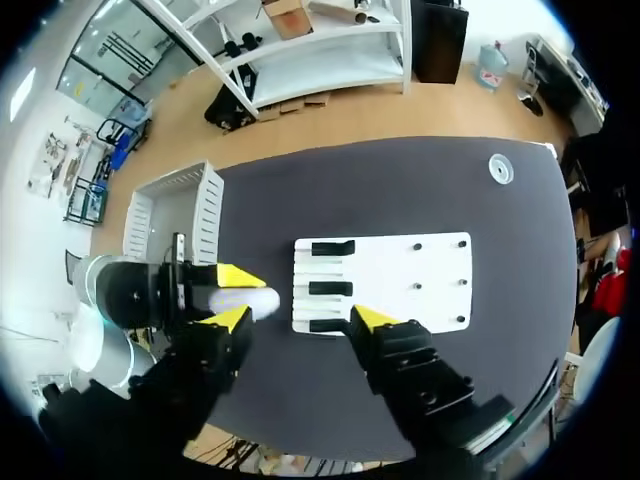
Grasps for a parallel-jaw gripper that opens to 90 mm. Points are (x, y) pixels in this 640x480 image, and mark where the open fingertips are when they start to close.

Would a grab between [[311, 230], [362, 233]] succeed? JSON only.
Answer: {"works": false, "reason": "misses"}

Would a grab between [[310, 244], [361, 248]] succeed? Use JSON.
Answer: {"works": true}

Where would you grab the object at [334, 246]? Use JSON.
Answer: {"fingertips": [[335, 236], [335, 262]]}

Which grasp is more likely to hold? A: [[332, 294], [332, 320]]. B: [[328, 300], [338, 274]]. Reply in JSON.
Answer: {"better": "B", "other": "finger_hits_object"}

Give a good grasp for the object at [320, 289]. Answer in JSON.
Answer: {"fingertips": [[332, 300], [333, 274]]}

